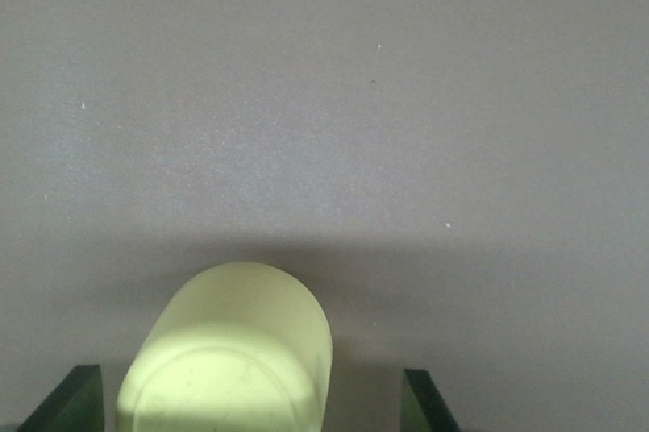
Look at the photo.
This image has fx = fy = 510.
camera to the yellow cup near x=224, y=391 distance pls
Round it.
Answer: 5 inches
